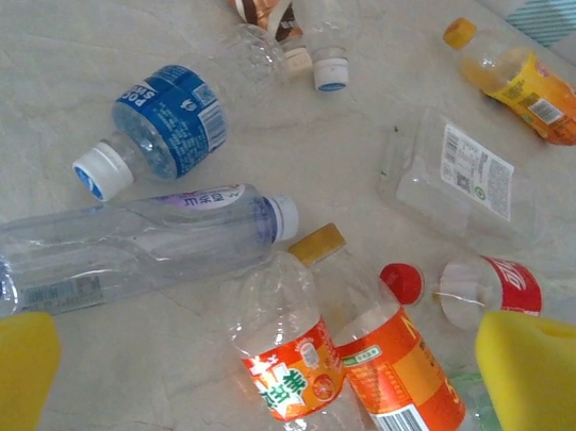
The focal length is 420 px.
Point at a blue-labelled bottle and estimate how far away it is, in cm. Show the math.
Position in the image: (174, 117)
Edge pixels: (151, 77), (211, 151)
Span in the image = √((211 - 151)² + (151 - 77)²) = 95 px
Actual span ≈ 5.9 cm
Depth = focal length × actual span / span in the image = 420 × 5.9 / 95 = 26.1 cm
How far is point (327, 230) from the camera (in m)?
0.292
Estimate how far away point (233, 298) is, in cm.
25.7
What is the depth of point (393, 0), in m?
0.480
